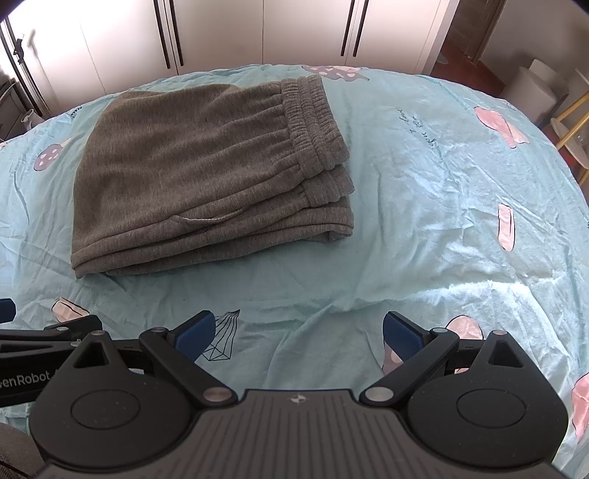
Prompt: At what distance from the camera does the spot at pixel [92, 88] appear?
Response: 962 millimetres

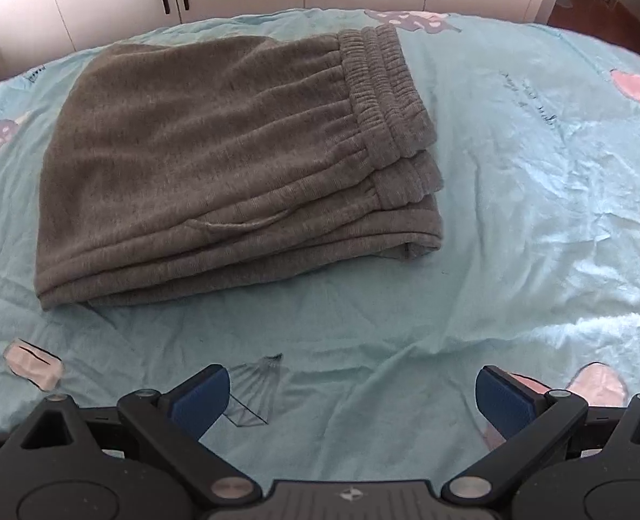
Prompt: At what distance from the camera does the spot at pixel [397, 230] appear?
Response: 289 millimetres

